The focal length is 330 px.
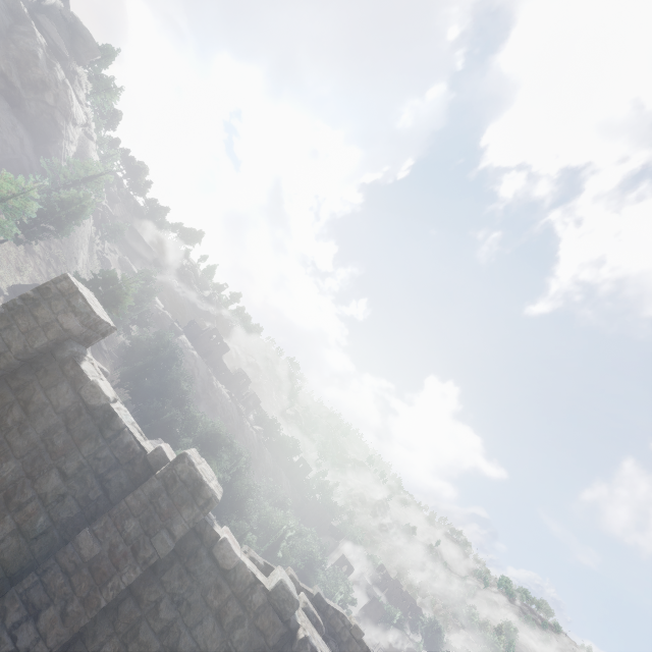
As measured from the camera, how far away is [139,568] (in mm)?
6098

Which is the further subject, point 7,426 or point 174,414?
point 174,414

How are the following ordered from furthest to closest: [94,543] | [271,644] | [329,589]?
[329,589]
[271,644]
[94,543]

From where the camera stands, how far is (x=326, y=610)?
48.3 ft

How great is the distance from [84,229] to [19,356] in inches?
2386

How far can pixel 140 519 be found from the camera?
634cm

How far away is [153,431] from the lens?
3988 centimetres

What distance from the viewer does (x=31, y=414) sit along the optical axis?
6863mm

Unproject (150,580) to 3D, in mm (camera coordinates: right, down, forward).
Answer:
(-3447, 4986, 6395)

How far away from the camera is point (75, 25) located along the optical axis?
5656cm

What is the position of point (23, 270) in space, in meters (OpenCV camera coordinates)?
(-35.04, -6.44, 37.81)

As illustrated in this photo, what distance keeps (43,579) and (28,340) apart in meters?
4.53

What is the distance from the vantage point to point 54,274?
148 feet

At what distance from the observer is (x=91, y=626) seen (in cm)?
601

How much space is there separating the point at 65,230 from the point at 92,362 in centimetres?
3371

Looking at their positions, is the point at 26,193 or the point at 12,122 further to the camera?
the point at 12,122

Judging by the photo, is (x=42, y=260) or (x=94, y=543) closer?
(x=94, y=543)

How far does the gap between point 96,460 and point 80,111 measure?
6518 centimetres

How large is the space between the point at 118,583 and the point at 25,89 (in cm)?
5969

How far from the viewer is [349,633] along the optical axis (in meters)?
14.6

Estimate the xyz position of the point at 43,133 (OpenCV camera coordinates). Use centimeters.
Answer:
(-3883, -2638, 4478)

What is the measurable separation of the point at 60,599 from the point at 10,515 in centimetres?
188

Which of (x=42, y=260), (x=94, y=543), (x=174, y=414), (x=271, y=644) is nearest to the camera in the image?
(x=94, y=543)
